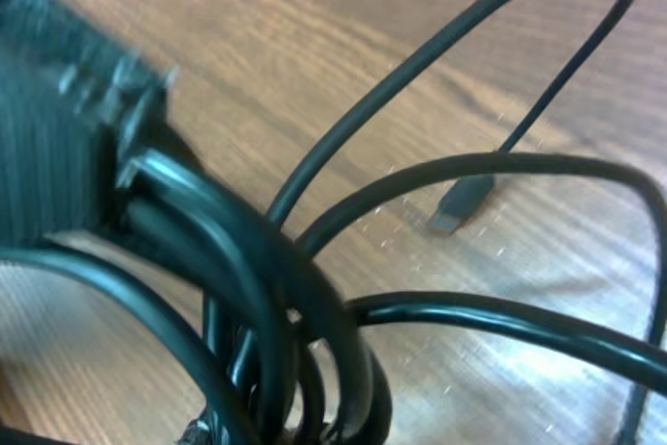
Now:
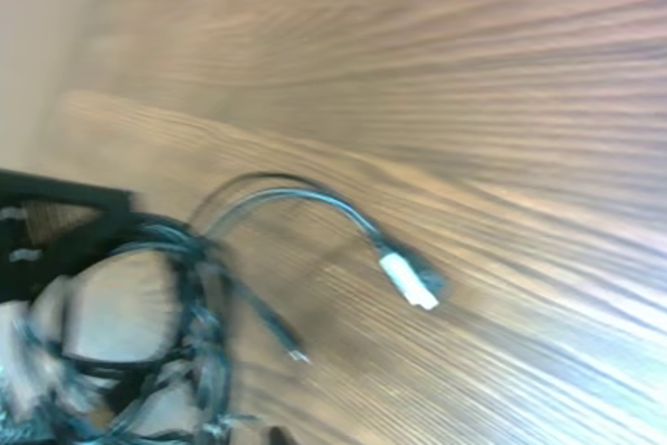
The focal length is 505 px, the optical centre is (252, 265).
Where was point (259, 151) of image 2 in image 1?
[290, 26]
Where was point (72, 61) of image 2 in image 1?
out of view
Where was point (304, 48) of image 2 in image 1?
out of view
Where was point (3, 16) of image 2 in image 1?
out of view
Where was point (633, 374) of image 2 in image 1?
out of view
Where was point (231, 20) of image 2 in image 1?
out of view
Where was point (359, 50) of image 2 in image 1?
out of view
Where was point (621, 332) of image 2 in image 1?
out of view
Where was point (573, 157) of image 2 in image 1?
out of view
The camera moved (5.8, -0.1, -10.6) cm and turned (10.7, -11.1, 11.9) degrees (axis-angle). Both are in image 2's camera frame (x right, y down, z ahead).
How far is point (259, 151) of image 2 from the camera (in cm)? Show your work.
In image 1: (290, 26)
Lens distortion: small
With the camera's turn undone = (290, 26) rotated by (-10.7, 11.1, -11.9) degrees = (345, 116)
Shift in x = 345 − 259 = 86 px
Pixels from centre = 345 − 252 = 93 px
Depth = (focal length × move right − pixels from centre × move ahead) / shift = (505 × 5.8 − 93 × (-10.6)) / 86 = (2929 − (-985.8)) / 86 = 3914.8 / 86 = 45.5 cm
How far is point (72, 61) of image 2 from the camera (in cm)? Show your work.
In image 1: out of view, so can't triangulate
Depth by eye ≈ 86.9 cm
